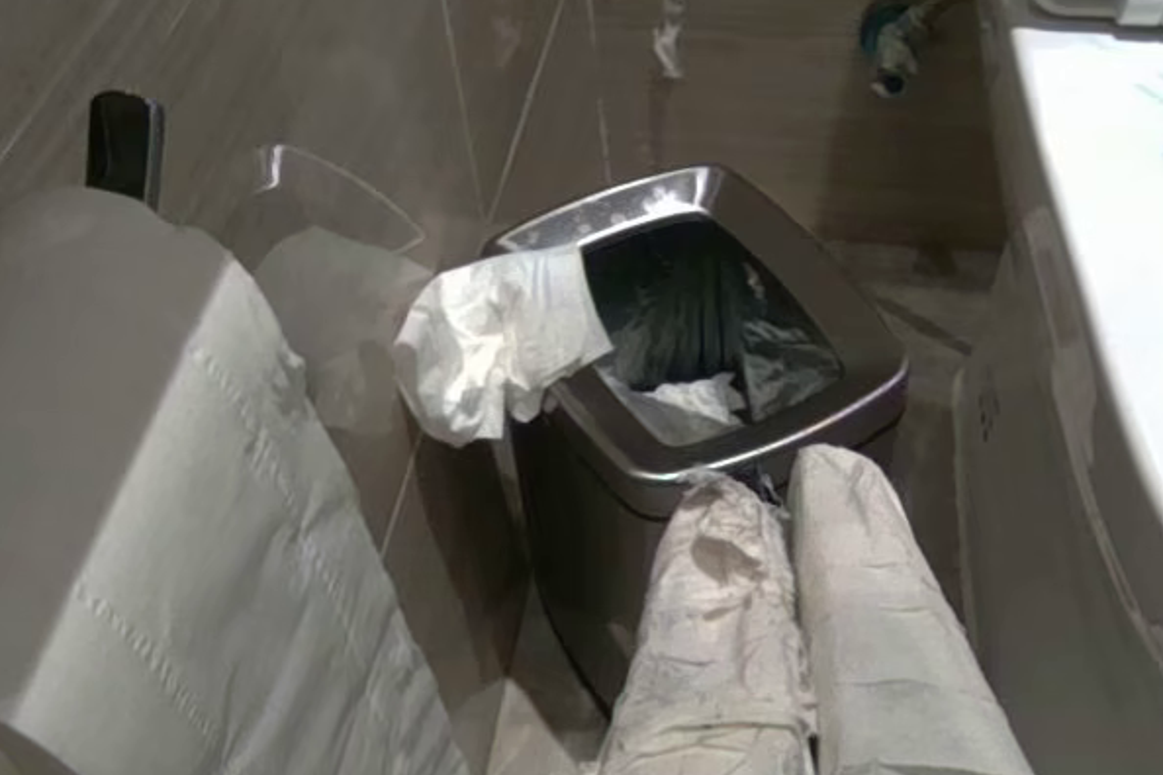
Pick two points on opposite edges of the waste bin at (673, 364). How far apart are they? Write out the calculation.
True size ~ 22.4 cm
Edge pixels: (521, 499), (815, 240)
Apparent size = sqrt((815 - 521)**2 + (499 - 240)**2) = 392 px
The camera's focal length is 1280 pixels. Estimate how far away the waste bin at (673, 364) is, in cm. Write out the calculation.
Distance = focal length * true size / apparent size = 1280 * 22.4 / 392 = 73.1 cm
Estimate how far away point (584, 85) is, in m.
1.046
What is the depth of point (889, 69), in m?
1.041
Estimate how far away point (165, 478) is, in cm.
23.2
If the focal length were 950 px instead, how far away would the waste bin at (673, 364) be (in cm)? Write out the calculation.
Distance = focal length * true size / apparent size = 950 * 22.4 / 392 = 54.3 cm
